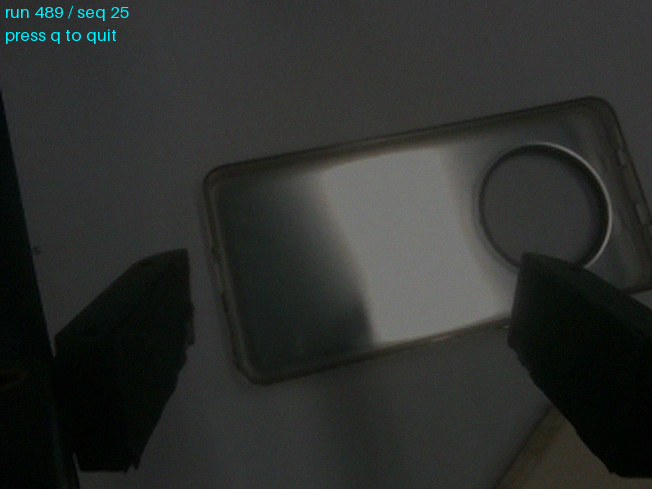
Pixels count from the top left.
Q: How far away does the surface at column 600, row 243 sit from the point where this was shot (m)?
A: 0.184
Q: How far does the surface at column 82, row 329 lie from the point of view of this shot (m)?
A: 0.066
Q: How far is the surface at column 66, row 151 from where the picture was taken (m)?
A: 0.163
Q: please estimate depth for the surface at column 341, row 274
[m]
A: 0.170
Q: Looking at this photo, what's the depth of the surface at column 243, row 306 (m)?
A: 0.163
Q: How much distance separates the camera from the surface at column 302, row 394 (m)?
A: 0.161
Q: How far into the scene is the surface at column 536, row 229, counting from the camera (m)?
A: 0.183
